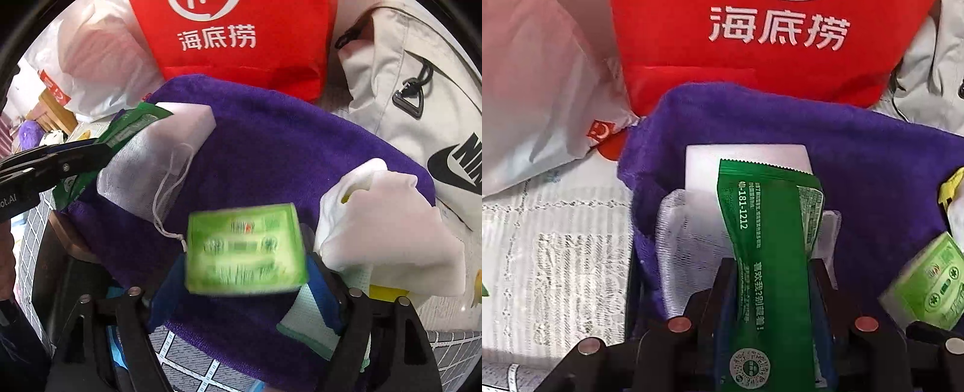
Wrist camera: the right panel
camera depth of the long dark green wrapper seen at 771,272	116 millimetres
camera-to-purple towel seen at 875,164 distance	230 millimetres
the surface at 736,175 z-depth	149 millimetres
distance camera to the light green tissue pack seen at 936,287	155 millimetres
the surface at 953,145 depth	225 millimetres
distance from camera to the surface at 725,246	155 millimetres
